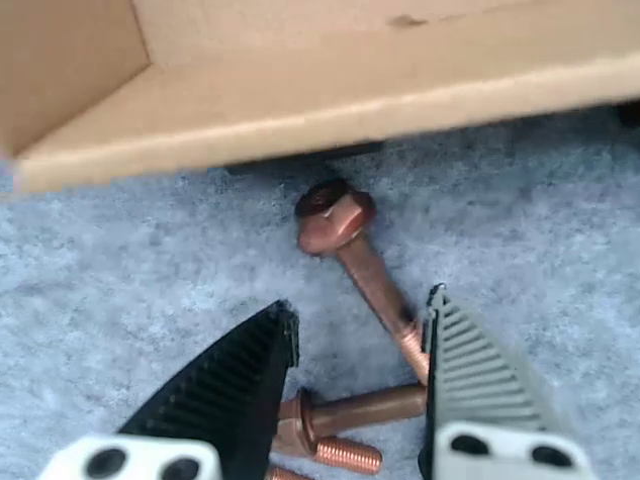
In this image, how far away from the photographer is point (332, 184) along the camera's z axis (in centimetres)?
11.0

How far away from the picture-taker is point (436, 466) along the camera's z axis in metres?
0.068

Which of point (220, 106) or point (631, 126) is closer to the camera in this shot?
point (220, 106)

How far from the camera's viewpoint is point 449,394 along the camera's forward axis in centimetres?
8.2

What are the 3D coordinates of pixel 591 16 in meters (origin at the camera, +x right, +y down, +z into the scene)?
(0.041, -0.033, 0.068)

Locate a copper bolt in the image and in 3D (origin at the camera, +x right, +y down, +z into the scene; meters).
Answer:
(349, 241), at (0.007, 0.000, 0.110)

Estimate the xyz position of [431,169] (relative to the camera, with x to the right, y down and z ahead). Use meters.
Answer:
(0.027, -0.017, 0.111)

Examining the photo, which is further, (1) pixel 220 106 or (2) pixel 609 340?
(2) pixel 609 340

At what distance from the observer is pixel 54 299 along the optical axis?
0.138 metres

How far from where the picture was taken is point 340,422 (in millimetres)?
144

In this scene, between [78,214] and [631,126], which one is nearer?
[631,126]

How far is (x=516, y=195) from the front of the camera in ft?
0.372

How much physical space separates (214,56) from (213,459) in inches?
3.10

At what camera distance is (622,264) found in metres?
0.121

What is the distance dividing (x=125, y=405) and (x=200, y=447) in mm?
104

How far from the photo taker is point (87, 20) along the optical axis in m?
0.078

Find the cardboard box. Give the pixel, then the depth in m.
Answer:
(300, 109), 0.055 m

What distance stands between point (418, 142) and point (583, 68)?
5.9cm

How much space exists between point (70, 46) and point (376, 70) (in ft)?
0.160
